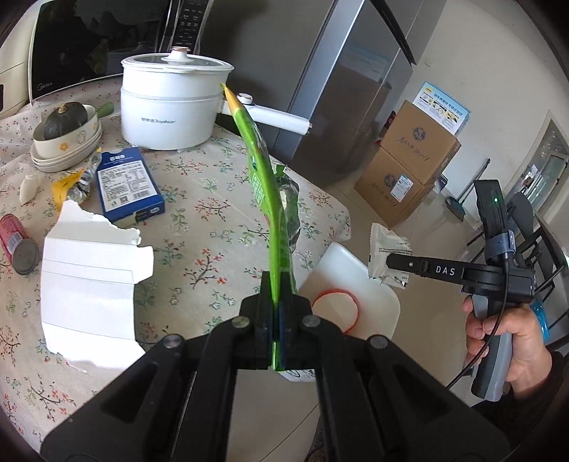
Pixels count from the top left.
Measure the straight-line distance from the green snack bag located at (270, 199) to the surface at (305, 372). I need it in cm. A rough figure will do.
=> Around 38 centimeters
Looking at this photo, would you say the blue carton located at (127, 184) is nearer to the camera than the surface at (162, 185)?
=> Yes
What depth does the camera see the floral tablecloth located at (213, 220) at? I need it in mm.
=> Around 308 millimeters
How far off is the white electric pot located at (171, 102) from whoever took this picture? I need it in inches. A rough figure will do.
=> Around 12 inches
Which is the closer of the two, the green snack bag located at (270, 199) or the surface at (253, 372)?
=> The green snack bag located at (270, 199)
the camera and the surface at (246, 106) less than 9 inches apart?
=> No
